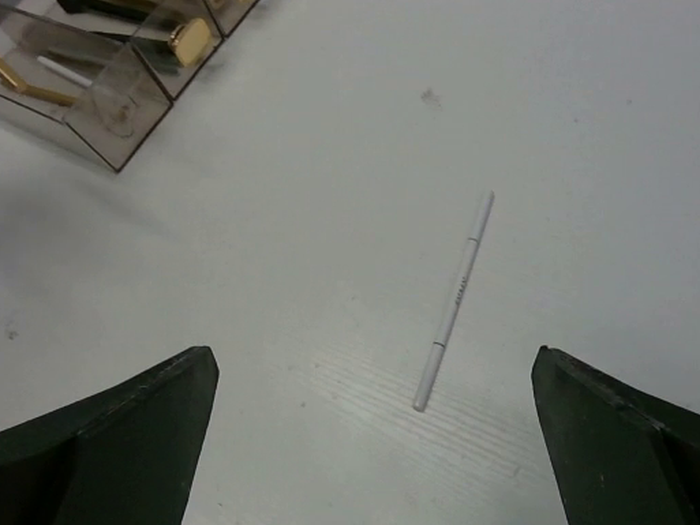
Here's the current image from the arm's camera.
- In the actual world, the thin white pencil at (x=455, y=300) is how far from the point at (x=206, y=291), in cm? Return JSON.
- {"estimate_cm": 16.9}
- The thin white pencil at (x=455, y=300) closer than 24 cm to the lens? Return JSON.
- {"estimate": false}
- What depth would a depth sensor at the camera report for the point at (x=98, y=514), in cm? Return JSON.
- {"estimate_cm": 8.9}
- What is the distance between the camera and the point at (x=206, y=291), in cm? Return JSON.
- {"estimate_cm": 37.4}
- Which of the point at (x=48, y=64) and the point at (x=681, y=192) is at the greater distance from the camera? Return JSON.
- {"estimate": "point at (x=48, y=64)"}
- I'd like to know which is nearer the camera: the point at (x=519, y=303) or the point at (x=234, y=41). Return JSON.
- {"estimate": "point at (x=519, y=303)"}
